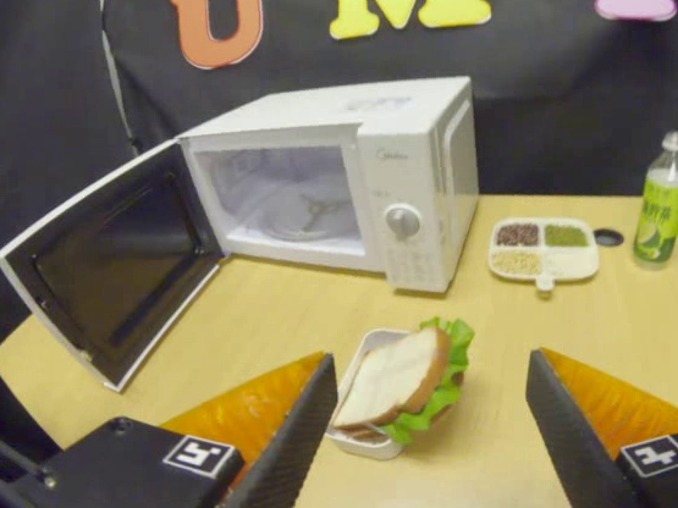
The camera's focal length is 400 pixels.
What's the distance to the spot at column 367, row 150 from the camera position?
40.2 cm
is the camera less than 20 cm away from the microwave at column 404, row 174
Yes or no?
No
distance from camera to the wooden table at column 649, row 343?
31.8 cm
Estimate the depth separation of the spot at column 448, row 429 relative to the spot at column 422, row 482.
4.4 cm
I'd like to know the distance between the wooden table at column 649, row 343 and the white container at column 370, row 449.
31.8 cm
